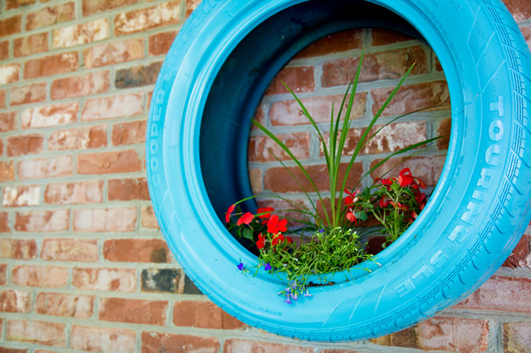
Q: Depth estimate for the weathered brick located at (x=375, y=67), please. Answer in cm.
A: That's 94.9 centimetres.
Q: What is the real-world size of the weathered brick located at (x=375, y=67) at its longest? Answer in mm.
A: 193 millimetres end to end.
